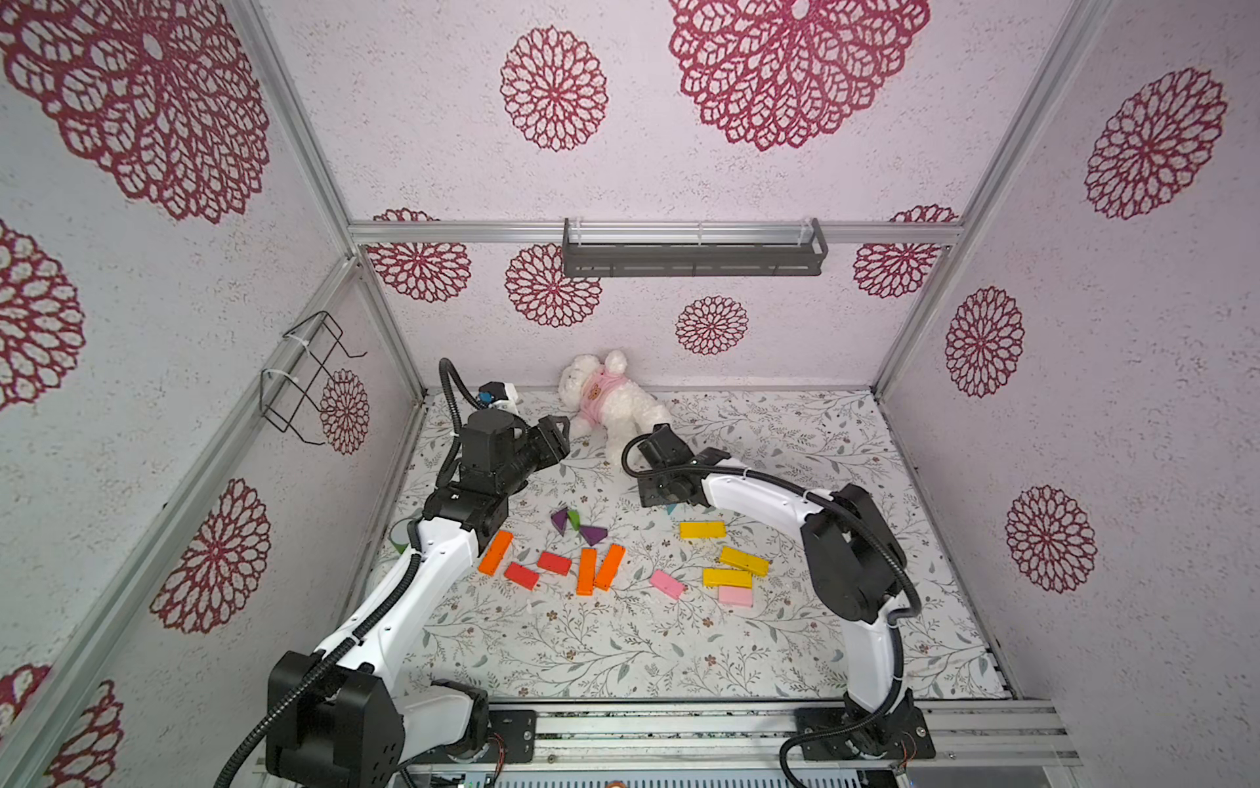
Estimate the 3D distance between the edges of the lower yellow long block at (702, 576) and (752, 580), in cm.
9.3
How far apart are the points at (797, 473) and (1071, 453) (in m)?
0.451
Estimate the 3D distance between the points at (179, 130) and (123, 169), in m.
0.110
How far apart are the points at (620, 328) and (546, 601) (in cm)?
62.0
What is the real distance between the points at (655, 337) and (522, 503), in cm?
49.7
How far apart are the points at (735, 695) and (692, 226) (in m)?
0.840
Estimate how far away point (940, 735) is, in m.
0.774
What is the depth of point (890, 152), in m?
0.855
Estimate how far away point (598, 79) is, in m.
0.769
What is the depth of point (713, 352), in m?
1.210
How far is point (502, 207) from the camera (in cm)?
92.6
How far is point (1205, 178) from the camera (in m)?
0.575
